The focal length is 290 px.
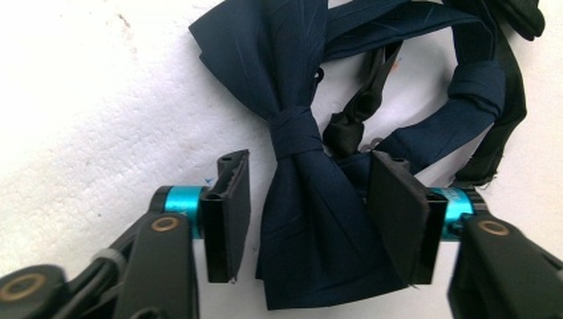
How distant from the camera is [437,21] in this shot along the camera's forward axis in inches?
4.24

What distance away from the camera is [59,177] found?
0.112 m

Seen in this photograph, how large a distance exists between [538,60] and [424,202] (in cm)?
12.6

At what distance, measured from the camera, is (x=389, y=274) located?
8.7 centimetres

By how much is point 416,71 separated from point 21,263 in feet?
0.585

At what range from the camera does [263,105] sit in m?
0.093

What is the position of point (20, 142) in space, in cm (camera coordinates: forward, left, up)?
(11.2, 10.2, 0.6)

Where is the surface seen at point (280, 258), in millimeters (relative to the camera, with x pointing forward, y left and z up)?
(93, 0, -32)

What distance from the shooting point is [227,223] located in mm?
71

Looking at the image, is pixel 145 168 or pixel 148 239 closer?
pixel 148 239

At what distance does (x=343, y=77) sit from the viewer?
12.5 cm

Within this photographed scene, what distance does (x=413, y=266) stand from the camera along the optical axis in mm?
70

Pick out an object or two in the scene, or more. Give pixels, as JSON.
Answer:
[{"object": "navy bow tie", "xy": [299, 219]}, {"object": "black bow tie", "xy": [525, 16]}]

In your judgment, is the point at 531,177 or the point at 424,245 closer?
the point at 424,245

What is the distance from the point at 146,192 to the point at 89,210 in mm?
23

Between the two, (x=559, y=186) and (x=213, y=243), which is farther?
(x=559, y=186)

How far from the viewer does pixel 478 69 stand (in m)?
0.114

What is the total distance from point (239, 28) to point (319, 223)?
65 millimetres
